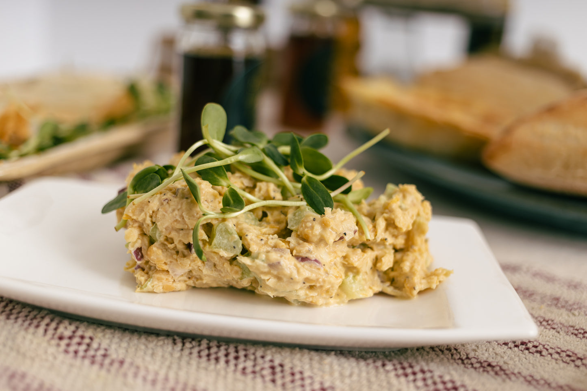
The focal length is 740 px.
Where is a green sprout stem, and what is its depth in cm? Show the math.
Location: (179, 176)
Edges: (126, 206), (237, 155)
Apparent size = sqrt((237 - 126)^2 + (206 - 155)^2) = 122 px
Real size: about 4.5 cm
Depth = focal length * real size / apparent size = 740 * 4.5 / 122 = 27.3 cm
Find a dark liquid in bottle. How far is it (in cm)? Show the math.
Location: (219, 90)
Edges: (179, 141), (255, 57)
Apparent size = sqrt((255 - 179)^2 + (141 - 57)^2) = 113 px
Real size: about 6.8 cm
Depth = focal length * real size / apparent size = 740 * 6.8 / 113 = 44.5 cm
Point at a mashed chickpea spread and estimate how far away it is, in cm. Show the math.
Location: (277, 235)
Edges: (120, 223), (448, 271)
Apparent size = sqrt((448 - 120)^2 + (271 - 223)^2) = 331 px
Real size: about 12.2 cm
Depth = focal length * real size / apparent size = 740 * 12.2 / 331 = 27.3 cm
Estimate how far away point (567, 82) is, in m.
0.52
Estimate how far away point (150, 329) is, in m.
0.26
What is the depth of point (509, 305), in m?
0.26
